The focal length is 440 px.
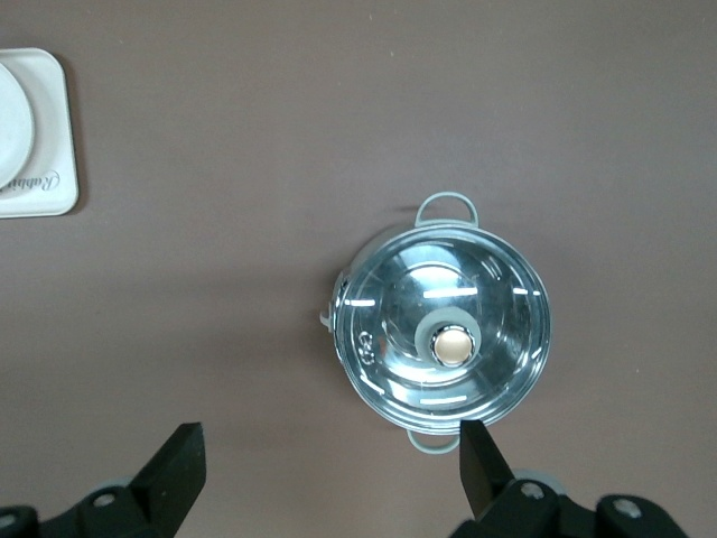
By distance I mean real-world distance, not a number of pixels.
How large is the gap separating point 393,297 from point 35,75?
1.851ft

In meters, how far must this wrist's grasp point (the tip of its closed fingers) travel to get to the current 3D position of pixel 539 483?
0.081

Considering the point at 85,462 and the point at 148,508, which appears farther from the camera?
the point at 85,462

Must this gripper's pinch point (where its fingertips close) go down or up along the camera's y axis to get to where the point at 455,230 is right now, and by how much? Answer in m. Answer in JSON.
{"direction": "up", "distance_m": 0.104}

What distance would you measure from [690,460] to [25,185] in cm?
102.0

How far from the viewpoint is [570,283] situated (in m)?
0.602

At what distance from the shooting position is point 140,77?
583 millimetres

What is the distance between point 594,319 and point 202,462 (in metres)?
0.598

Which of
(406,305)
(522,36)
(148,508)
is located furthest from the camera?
(522,36)

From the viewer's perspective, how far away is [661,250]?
1.951 feet

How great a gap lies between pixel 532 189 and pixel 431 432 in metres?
0.345

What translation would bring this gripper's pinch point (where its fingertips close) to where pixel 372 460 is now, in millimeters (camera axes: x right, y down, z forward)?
(27, 218, 469)

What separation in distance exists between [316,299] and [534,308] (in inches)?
11.26

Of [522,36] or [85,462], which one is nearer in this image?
[522,36]

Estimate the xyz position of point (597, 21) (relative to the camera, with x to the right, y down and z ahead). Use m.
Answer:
(0.311, -0.328, 0.566)

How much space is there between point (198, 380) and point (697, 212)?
0.737 meters

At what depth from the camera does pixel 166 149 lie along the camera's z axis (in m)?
0.593

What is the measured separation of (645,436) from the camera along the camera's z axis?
2.039 ft

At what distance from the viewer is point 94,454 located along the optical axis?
639mm

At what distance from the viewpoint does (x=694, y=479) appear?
62.6 centimetres

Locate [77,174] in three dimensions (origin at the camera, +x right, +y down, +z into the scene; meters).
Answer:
(-0.394, -0.134, 0.598)

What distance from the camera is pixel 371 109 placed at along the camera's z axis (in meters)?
0.582

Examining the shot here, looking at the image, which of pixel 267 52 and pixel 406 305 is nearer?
pixel 406 305

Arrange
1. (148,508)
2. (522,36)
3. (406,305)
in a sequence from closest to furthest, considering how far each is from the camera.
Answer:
(148,508), (406,305), (522,36)

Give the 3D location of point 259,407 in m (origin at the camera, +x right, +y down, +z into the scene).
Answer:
(-0.148, 0.198, 0.628)

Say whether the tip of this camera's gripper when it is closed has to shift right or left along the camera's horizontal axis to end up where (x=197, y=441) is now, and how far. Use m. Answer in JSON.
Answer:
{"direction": "left", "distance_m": 0.044}

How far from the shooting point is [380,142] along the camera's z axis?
0.586m
